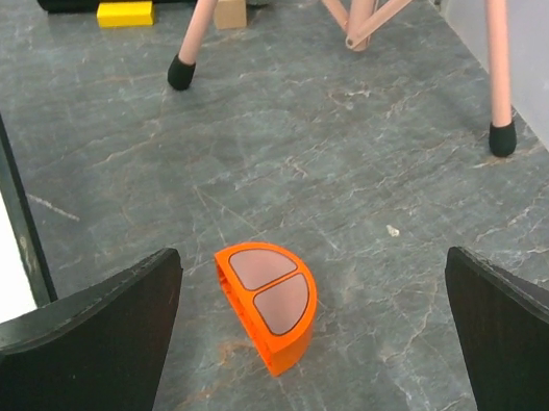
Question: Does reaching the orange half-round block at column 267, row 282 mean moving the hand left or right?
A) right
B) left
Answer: B

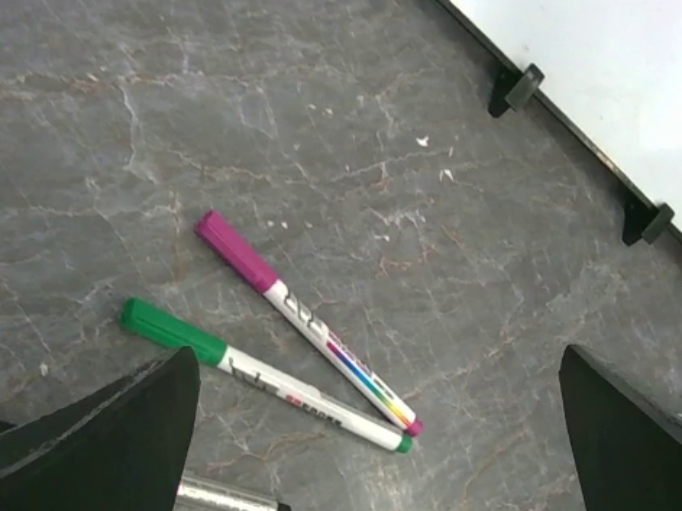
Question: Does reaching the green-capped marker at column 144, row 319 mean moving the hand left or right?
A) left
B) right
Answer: A

